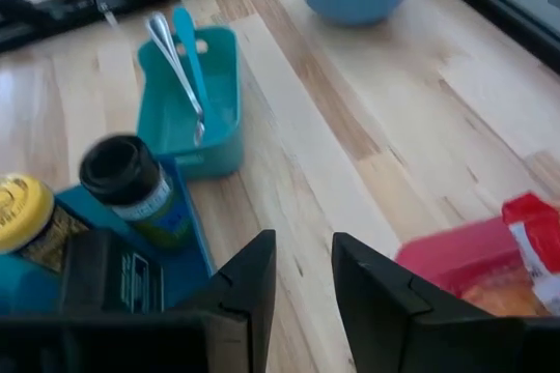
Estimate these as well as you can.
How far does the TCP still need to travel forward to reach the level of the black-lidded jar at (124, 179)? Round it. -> 0.09 metres
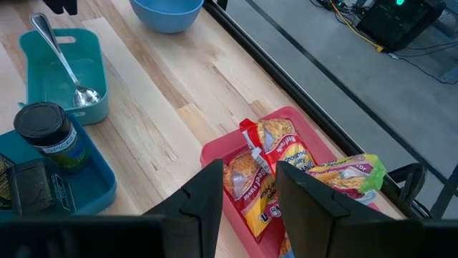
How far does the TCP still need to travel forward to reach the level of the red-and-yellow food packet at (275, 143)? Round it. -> 0.20 metres
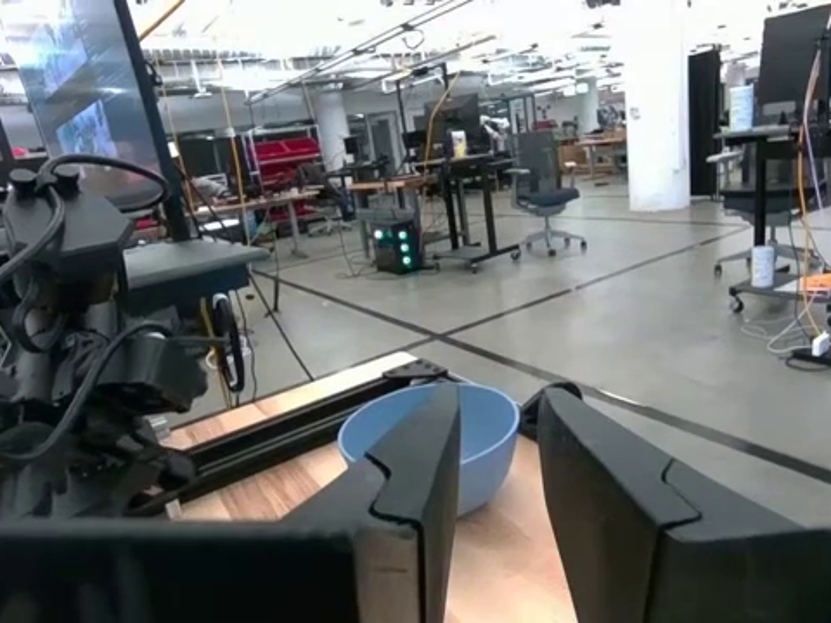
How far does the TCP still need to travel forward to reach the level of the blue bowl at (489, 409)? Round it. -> 0.34 metres
